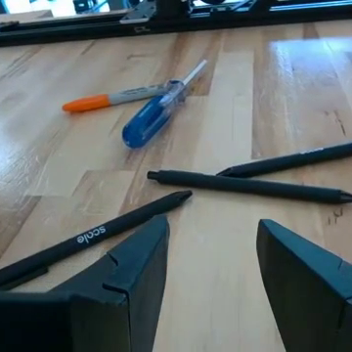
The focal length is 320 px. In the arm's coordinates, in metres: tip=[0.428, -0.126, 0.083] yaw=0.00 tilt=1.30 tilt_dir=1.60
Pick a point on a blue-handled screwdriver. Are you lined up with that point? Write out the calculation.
Blue-handled screwdriver: at (153, 115)
Going straight down, the gripper lands at: (221, 341)
Error right in the image: about -0.044 m
Error up in the image: about 0.190 m
Image right, in the arm's axes = (cos(yaw), sin(yaw)) = (cos(0.00), sin(0.00)) = (1.000, 0.000)
Image up, in the arm's axes = (-sin(yaw), cos(yaw)) = (0.000, 1.000)
Move = error right * image right + error up * image up = -0.044 * (1.000, 0.000) + 0.190 * (0.000, 1.000) = (-0.044, 0.190) m
Goal = tip + move = (0.428, -0.126) + (-0.044, 0.190) = (0.384, 0.064) m
Length of the move = sqrt((-0.044)^2 + 0.190^2) = 0.195 m
Lined up (within 0.02 m)? 0.195 >= 0.02, so no
